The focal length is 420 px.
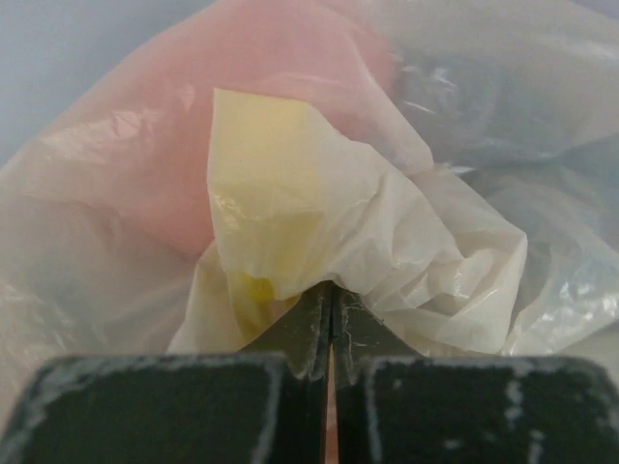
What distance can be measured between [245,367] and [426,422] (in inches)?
0.58

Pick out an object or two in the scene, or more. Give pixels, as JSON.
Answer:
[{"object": "clear bag", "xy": [467, 192]}]

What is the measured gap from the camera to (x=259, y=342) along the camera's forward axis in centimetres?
8.6

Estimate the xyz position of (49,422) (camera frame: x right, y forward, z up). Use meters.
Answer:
(-0.019, 0.032, -0.014)

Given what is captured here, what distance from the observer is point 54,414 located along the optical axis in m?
0.033

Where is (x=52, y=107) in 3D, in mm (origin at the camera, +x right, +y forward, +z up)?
(-223, 376, 108)

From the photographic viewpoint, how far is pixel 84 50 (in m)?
0.369

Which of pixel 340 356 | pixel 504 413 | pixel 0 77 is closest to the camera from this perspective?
pixel 504 413

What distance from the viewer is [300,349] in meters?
0.081

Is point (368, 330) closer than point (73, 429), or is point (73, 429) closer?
point (73, 429)

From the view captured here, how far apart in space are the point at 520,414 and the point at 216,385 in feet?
0.077

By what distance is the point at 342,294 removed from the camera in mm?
118

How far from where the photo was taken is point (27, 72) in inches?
13.52

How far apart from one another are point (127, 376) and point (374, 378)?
0.020 m

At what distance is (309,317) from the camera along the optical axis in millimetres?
100

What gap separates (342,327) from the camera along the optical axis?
9.4 centimetres

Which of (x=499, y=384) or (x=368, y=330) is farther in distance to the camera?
(x=368, y=330)

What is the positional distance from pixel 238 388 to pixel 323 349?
2.08 inches
